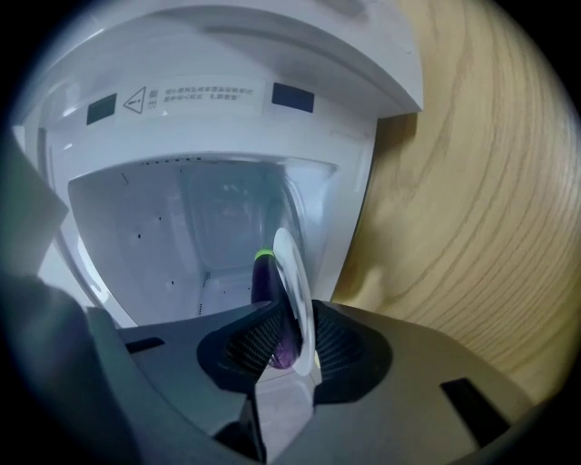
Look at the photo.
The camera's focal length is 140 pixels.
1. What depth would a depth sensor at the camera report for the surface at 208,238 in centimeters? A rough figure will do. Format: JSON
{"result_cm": 31}
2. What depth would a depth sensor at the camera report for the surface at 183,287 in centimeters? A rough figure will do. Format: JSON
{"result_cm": 24}
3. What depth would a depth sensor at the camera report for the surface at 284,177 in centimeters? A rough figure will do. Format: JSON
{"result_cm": 17}
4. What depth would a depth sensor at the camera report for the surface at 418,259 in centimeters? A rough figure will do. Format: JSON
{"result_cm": 8}
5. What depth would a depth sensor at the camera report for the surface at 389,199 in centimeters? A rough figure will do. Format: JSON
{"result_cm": 10}
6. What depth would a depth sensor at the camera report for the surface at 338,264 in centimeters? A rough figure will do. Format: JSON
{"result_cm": 13}
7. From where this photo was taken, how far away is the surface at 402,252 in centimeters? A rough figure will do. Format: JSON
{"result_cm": 9}
